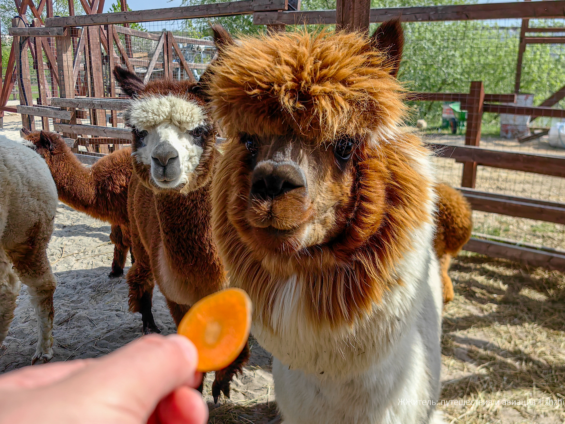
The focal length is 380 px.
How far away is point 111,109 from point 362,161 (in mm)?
6663

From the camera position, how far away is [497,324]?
375 cm

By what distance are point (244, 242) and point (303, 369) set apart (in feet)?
1.93

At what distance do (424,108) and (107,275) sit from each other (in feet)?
41.7

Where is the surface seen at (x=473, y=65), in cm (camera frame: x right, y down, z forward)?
(643, -493, 1275)

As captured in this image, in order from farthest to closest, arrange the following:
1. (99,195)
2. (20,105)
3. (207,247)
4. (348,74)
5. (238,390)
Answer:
1. (20,105)
2. (99,195)
3. (238,390)
4. (207,247)
5. (348,74)

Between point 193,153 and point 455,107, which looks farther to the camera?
point 455,107

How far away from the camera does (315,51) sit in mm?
1353

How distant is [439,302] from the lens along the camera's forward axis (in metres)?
2.42

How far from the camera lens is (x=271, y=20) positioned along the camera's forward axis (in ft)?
14.6

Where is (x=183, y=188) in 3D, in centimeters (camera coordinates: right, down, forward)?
(-67, -16, 260)

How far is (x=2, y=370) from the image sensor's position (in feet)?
10.8

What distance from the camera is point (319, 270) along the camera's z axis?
1.41 metres

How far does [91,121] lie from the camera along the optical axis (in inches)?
366

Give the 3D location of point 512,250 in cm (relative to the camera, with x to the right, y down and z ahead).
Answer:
(284, 47, 464)

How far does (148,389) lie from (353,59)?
122 centimetres

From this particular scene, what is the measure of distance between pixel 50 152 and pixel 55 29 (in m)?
5.52

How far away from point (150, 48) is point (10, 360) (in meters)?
13.6

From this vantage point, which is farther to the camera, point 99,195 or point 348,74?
point 99,195

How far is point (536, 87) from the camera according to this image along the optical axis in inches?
544

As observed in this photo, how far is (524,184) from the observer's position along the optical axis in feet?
26.9

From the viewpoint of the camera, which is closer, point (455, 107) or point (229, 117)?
point (229, 117)

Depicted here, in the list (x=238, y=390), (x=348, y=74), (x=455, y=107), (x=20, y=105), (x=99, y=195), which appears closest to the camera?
(x=348, y=74)
